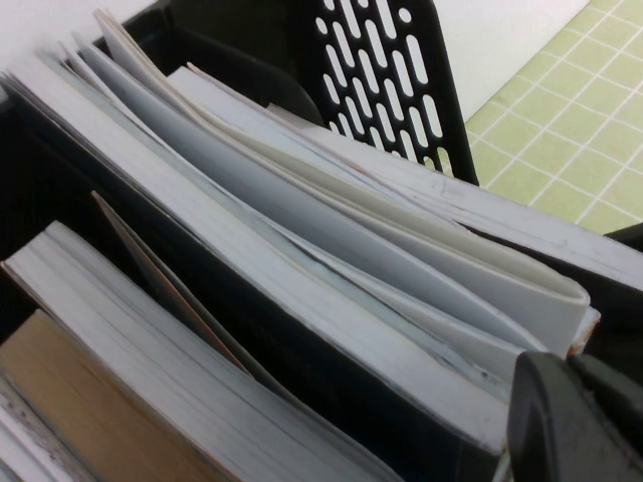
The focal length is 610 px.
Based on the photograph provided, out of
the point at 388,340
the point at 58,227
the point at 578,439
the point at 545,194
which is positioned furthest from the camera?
the point at 545,194

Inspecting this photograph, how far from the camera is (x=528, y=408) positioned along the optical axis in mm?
103

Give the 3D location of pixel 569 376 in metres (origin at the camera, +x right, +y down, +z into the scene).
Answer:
(0.041, 0.022, 0.104)

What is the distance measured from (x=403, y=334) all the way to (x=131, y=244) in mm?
98

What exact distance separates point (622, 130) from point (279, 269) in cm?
60.6

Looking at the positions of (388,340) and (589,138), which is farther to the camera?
(589,138)

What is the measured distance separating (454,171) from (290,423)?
249mm

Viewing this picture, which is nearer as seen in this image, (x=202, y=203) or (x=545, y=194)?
(x=202, y=203)

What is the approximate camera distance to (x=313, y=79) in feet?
1.258

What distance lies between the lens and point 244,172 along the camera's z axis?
0.175m

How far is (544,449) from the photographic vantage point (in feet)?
0.310

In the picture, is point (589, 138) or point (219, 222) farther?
point (589, 138)

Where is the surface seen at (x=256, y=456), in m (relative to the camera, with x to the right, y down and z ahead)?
(-0.015, 0.048, 0.141)

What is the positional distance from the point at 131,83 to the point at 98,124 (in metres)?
0.023

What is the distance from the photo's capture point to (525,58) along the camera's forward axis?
71.7 cm

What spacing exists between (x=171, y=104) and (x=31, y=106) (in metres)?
0.048

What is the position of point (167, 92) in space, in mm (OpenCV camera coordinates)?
(-49, -49, 193)

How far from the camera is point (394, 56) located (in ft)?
1.137

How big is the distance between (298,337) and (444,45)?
0.216m

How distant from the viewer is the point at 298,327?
0.446ft

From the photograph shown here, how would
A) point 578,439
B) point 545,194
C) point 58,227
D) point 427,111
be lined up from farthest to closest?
point 545,194, point 427,111, point 58,227, point 578,439

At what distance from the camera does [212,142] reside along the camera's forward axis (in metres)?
0.181

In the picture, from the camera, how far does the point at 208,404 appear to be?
150 millimetres
